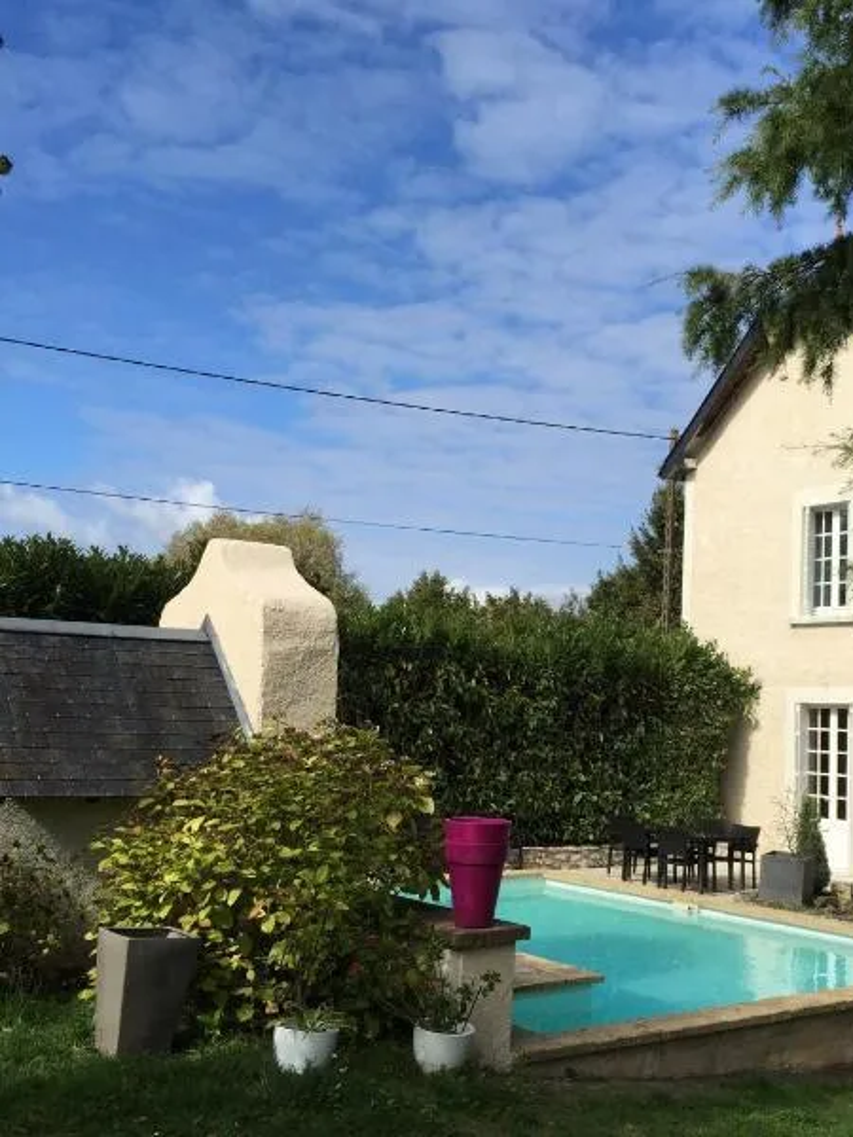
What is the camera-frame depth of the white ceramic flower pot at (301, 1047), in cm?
603.5
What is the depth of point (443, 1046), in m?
6.39
